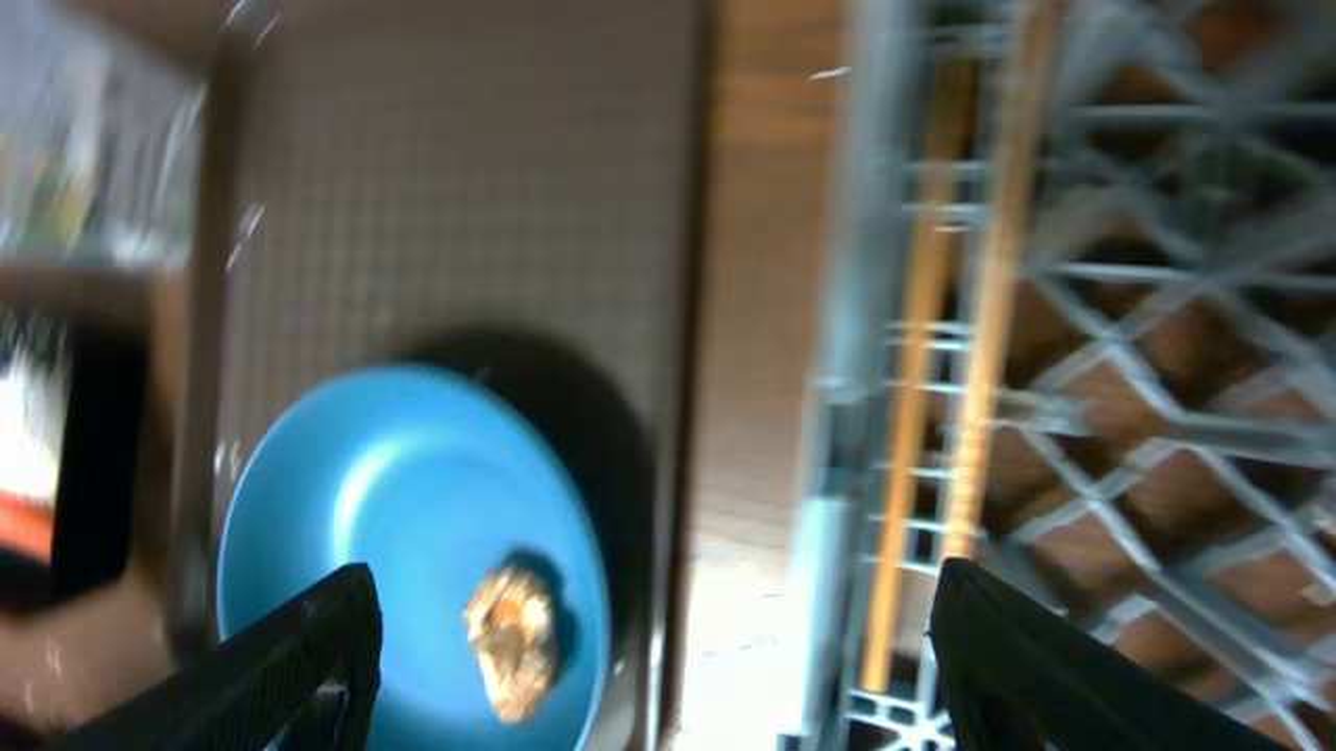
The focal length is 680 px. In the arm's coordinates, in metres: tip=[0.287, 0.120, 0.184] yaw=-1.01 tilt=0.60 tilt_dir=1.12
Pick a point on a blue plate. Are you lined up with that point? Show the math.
Blue plate: at (406, 478)
Going straight down, the gripper lands at: (824, 489)
Error right in the image ≈ -0.202 m
Error up in the image ≈ -0.003 m
Image right, in the arm's axes = (cos(yaw), sin(yaw)) = (cos(-1.01), sin(-1.01)) = (0.532, -0.847)
Image up, in the arm's axes = (-sin(yaw), cos(yaw)) = (0.847, 0.532)
Move = error right · image right + error up · image up = -0.202 · (0.532, -0.847) + (-0.003) · (0.847, 0.532) = (-0.110, 0.169) m
Goal = tip + move = (0.287, 0.120) + (-0.110, 0.169) = (0.177, 0.289) m
Distance to move = √((-0.110)² + 0.169²) = 0.202 m
Lined up (within 0.02 m)? 0.202 ≥ 0.02, so no
